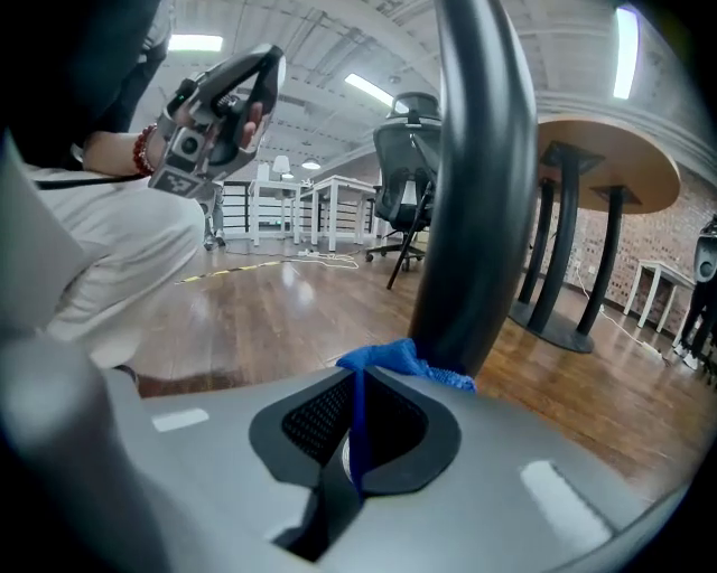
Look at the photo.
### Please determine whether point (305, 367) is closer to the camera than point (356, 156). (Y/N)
Y.

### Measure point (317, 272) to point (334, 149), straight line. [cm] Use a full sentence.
The straight-line distance between point (317, 272) and point (334, 149) is 576.2 cm.

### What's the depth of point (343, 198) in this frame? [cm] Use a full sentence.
The distance from the camera to point (343, 198) is 213.3 cm.

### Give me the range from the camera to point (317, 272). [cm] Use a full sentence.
Seen from the camera, point (317, 272) lies at a depth of 95.8 cm.

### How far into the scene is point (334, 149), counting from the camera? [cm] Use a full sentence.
Relative to the camera, point (334, 149) sits at a depth of 466.8 cm.

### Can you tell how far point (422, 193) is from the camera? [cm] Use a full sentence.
Measured from the camera, point (422, 193) is 99.1 cm away.

